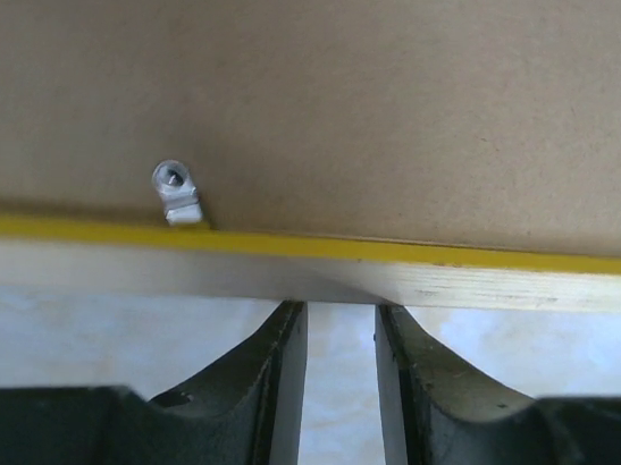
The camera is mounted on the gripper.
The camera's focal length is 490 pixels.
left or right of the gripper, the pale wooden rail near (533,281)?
Right.
